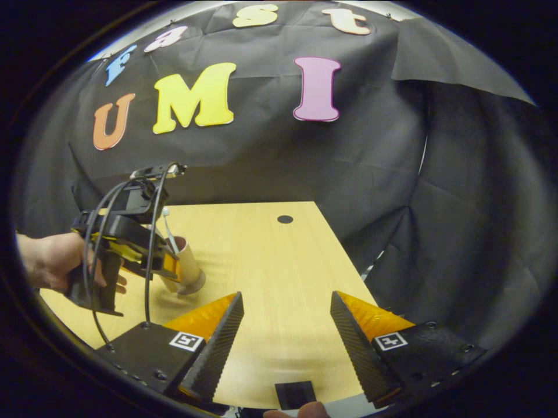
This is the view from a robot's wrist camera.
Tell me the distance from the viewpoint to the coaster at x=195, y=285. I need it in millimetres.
The coaster at x=195, y=285 lies at roughly 333 mm from the camera.
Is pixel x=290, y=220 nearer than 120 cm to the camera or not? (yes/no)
Yes
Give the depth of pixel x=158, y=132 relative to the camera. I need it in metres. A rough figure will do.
The distance from the camera to pixel x=158, y=132 is 0.60 m.
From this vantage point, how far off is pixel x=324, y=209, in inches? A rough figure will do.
Pixel x=324, y=209 has a depth from the camera of 30 in.
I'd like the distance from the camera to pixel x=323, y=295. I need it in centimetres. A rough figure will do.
Pixel x=323, y=295 lies at roughly 33 cm from the camera.
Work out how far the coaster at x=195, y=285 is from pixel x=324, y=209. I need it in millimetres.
The straight-line distance between the coaster at x=195, y=285 and pixel x=324, y=209 is 599 mm.
